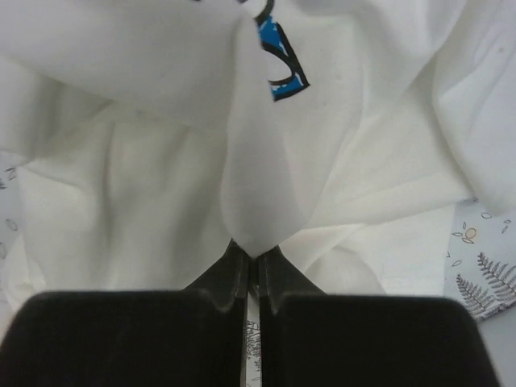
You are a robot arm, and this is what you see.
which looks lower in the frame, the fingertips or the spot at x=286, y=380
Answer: the spot at x=286, y=380
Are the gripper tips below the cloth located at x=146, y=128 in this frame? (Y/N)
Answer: Y
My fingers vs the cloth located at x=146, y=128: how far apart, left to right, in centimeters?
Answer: 4.9 centimeters to the left
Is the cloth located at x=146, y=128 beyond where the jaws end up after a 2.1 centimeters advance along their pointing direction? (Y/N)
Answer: Y
